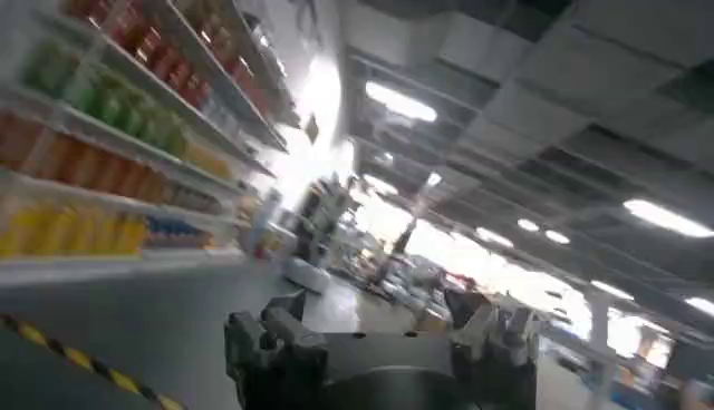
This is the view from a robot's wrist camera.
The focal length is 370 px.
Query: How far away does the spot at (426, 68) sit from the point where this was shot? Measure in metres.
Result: 5.93 m
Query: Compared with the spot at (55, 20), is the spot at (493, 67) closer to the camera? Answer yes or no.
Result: no
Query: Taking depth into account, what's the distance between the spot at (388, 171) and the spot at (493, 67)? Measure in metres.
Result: 4.27 m
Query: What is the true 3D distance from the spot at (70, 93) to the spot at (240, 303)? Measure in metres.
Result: 1.74 m
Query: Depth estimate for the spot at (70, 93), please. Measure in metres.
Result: 1.34 m
